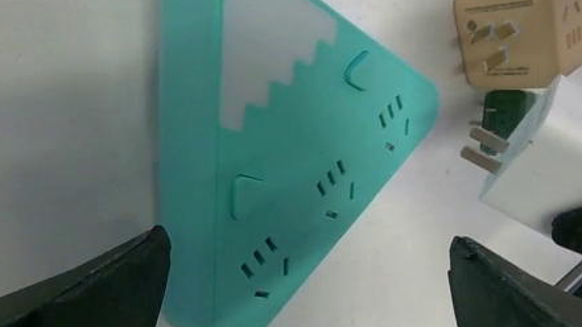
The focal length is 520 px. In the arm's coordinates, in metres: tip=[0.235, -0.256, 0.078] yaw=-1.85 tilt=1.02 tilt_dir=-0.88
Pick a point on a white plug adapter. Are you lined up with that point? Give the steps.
White plug adapter: pixel (581, 150)
Where the gripper would land if it went straight down: (245, 229)
Gap right in the image ≈ 0.082 m
Gap up in the image ≈ 0.028 m
Image right, in the arm's axes = (cos(yaw), sin(yaw)) = (cos(-1.85), sin(-1.85)) = (-0.276, -0.961)
Image up, in the arm's axes = (-sin(yaw), cos(yaw)) = (0.961, -0.276)
Move = gap right × image right + gap up × image up = 0.082 × (-0.276, -0.961) + 0.028 × (0.961, -0.276) = (0.004, -0.087) m
Goal = tip + move = (0.235, -0.256) + (0.004, -0.087) = (0.239, -0.343) m
Length of the move = √(0.004² + (-0.087)²) = 0.087 m
Lined up (within 0.02 m)? 0.087 ≥ 0.02, so no
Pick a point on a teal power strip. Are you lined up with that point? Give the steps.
Teal power strip: pixel (291, 115)
Where the gripper would land if it went straight down: (245, 229)
Gap right in the image ≈ 0.014 m
Gap up in the image ≈ 0.038 m
Image right, in the arm's axes = (cos(yaw), sin(yaw)) = (cos(-1.85), sin(-1.85)) = (-0.276, -0.961)
Image up, in the arm's axes = (-sin(yaw), cos(yaw)) = (0.961, -0.276)
Move = gap right × image right + gap up × image up = 0.014 × (-0.276, -0.961) + 0.038 × (0.961, -0.276) = (0.033, -0.024) m
Goal = tip + move = (0.235, -0.256) + (0.033, -0.024) = (0.268, -0.280) m
Length of the move = √(0.033² + (-0.024)²) = 0.041 m
Lined up (within 0.02 m)? 0.041 ≥ 0.02, so no
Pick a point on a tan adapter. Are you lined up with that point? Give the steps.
Tan adapter: pixel (528, 23)
Where the gripper would land if it went straight down: (245, 229)
Gap right in the image ≈ 0.161 m
Gap up in the image ≈ 0.089 m
Image right, in the arm's axes = (cos(yaw), sin(yaw)) = (cos(-1.85), sin(-1.85)) = (-0.276, -0.961)
Image up, in the arm's axes = (-sin(yaw), cos(yaw)) = (0.961, -0.276)
Move = gap right × image right + gap up × image up = 0.161 × (-0.276, -0.961) + 0.089 × (0.961, -0.276) = (0.041, -0.179) m
Goal = tip + move = (0.235, -0.256) + (0.041, -0.179) = (0.276, -0.435) m
Length of the move = √(0.041² + (-0.179)²) = 0.184 m
Lined up (within 0.02 m)? 0.184 ≥ 0.02, so no
